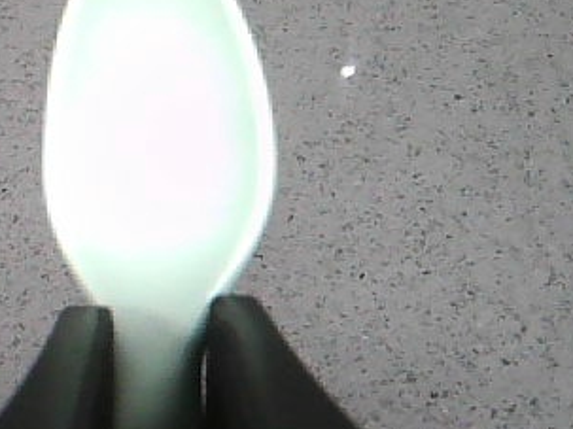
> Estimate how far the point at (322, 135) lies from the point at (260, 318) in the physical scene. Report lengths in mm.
Around 291mm
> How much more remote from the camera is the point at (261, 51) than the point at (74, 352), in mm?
Around 314mm
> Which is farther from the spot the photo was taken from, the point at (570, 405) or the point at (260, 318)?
The point at (570, 405)
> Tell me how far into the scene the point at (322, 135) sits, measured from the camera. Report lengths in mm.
Around 399mm
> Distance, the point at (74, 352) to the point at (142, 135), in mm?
Around 37mm
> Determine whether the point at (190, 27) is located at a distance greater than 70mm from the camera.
Yep
